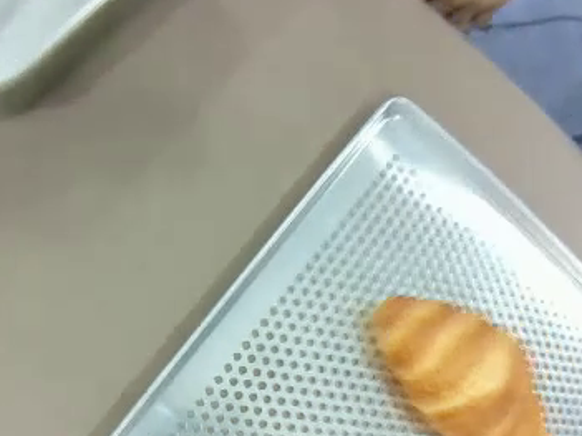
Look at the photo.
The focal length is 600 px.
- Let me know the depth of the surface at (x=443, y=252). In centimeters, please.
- Roughly 36.2 centimeters.
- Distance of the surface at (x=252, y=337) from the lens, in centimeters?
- Roughly 32.4 centimeters.
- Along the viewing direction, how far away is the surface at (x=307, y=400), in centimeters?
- Roughly 32.4 centimeters.
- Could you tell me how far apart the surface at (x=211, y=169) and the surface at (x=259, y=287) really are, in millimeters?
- Roughly 73 millimeters.
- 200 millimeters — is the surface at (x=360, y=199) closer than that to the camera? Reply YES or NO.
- NO.
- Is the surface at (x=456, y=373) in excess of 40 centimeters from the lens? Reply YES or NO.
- NO.
